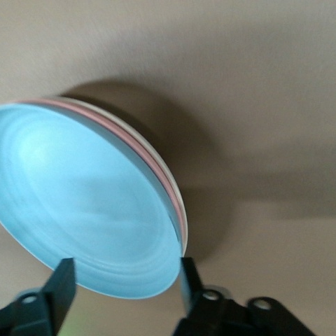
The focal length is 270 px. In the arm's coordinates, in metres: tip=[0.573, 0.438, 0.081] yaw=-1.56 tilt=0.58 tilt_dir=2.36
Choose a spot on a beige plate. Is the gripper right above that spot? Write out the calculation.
Beige plate: pixel (174, 185)
Going straight down, the gripper lands at: (158, 219)
Gap right in the image ≈ 0.012 m
Gap up in the image ≈ 0.036 m
Image right, in the arm's axes = (cos(yaw), sin(yaw)) = (cos(-1.56), sin(-1.56)) = (0.011, -1.000)
Image up, in the arm's axes = (-sin(yaw), cos(yaw)) = (1.000, 0.011)
Move = gap right · image right + gap up · image up = 0.012 · (0.011, -1.000) + 0.036 · (1.000, 0.011) = (0.036, -0.012) m
New position = tip + move = (0.573, 0.438) + (0.036, -0.012) = (0.609, 0.426) m
Distance to move = √(0.036² + (-0.012)²) = 0.038 m
Lined up (within 0.02 m)? 0.038 ≥ 0.02, so no
